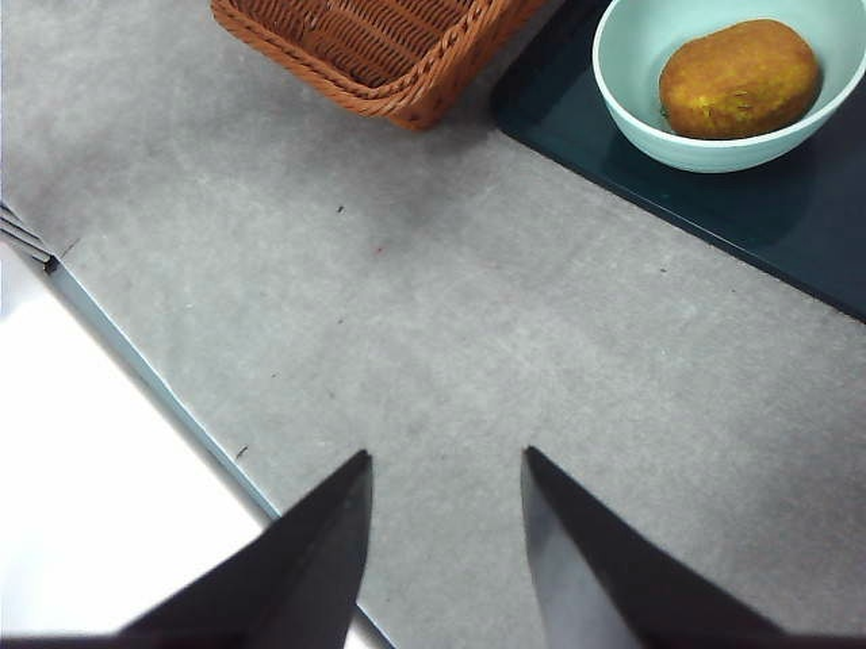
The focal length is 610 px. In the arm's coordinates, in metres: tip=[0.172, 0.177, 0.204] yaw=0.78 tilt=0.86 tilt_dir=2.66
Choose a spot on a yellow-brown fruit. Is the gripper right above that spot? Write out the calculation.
Yellow-brown fruit: pixel (738, 77)
Spot straight below the gripper: (570, 547)
Gap right in the image ≈ 0.099 m
Gap up in the image ≈ 0.200 m
Image right, in the arm's axes = (cos(yaw), sin(yaw)) = (cos(0.78), sin(0.78)) = (0.711, 0.703)
Image up, in the arm's axes = (-sin(yaw), cos(yaw)) = (-0.703, 0.711)
Move = gap right * image right + gap up * image up = 0.099 * (0.711, 0.703) + 0.200 * (-0.703, 0.711) = (-0.070, 0.212) m
New position = tip + move = (0.172, 0.177) + (-0.070, 0.212) = (0.102, 0.389) m
Distance to move = sqrt((-0.070)^2 + 0.212^2) = 0.223 m
Lined up (within 0.02 m)? 0.223 >= 0.02, so no
